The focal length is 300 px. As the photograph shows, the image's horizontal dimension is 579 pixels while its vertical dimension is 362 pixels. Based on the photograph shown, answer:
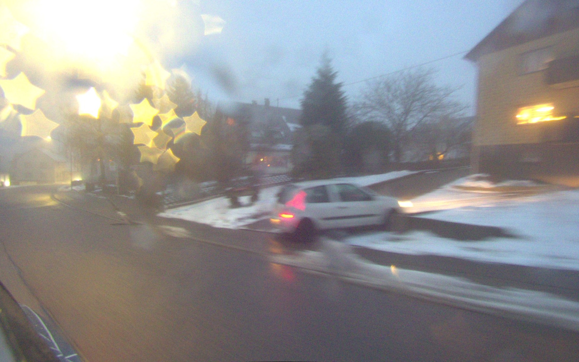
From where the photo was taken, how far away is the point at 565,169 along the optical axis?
15.2 m

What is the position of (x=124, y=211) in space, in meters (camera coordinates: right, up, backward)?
(-8.01, -1.53, -15.05)

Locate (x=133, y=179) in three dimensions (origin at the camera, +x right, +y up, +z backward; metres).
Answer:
(-15.16, -0.01, -30.13)

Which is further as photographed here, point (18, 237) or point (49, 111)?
point (18, 237)

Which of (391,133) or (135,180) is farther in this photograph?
(135,180)

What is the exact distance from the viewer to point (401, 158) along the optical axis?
23004 mm

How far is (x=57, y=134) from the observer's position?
40320 mm

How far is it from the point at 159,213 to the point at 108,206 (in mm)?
8310

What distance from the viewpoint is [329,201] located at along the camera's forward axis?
7.40 m

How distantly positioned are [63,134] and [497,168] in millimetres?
48494

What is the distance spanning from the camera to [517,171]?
1716cm

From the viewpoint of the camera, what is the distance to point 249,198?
1395 cm

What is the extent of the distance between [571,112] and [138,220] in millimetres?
20790

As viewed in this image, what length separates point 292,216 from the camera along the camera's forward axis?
7074 mm

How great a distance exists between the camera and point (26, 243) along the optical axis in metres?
7.70

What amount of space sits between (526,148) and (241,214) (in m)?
16.4

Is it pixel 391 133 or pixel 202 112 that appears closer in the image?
pixel 202 112

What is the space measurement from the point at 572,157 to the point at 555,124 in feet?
6.98

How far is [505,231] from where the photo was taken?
18.3 ft

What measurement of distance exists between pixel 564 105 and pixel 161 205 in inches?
803

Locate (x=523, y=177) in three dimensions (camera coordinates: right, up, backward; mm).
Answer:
(13370, 130, -16854)

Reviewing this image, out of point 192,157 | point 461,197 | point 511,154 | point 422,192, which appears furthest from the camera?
point 511,154

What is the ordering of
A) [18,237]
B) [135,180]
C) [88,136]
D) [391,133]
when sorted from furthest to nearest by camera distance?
[88,136]
[135,180]
[391,133]
[18,237]
